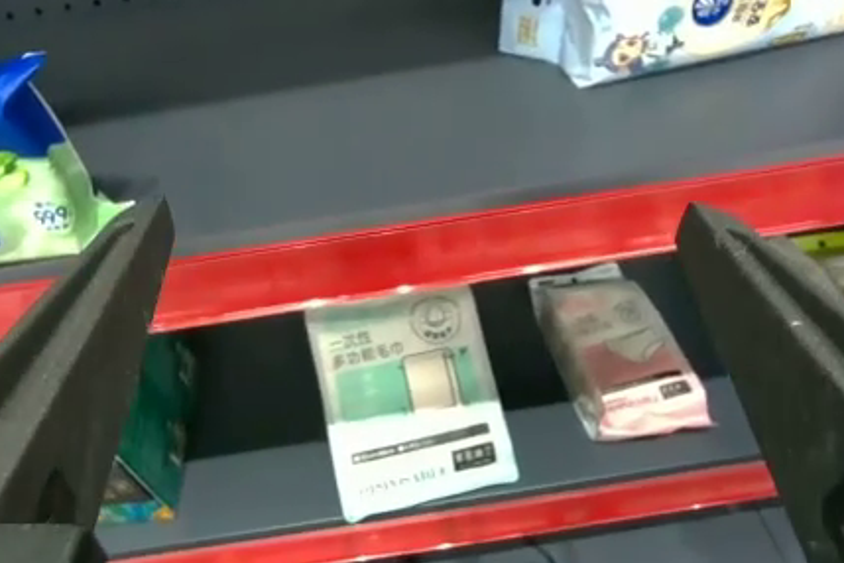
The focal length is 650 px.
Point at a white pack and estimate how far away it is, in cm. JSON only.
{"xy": [414, 414], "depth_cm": 61.2}
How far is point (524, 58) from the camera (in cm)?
43.2
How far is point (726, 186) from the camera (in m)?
0.332
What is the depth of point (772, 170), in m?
0.332
